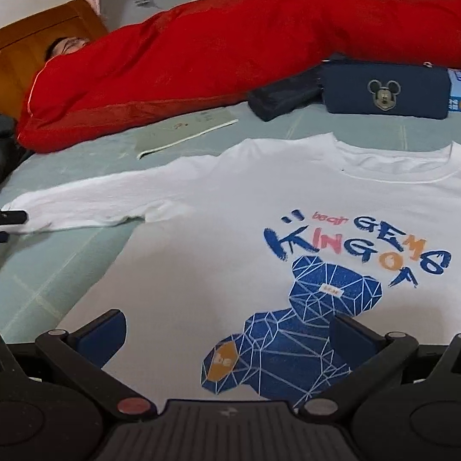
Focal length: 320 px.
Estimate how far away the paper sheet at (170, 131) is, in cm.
60.5
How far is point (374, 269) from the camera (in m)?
0.204
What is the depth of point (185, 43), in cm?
62.6
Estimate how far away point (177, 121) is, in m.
0.600
